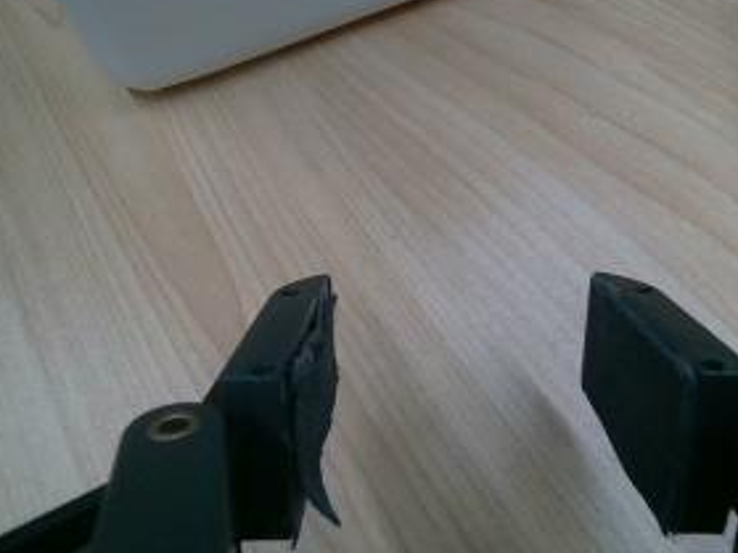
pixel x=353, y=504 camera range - 4 in
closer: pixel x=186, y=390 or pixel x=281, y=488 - pixel x=281, y=488
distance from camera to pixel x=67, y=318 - 5 in
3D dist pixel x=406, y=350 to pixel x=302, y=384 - 2 in
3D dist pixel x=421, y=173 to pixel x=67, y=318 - 4 in
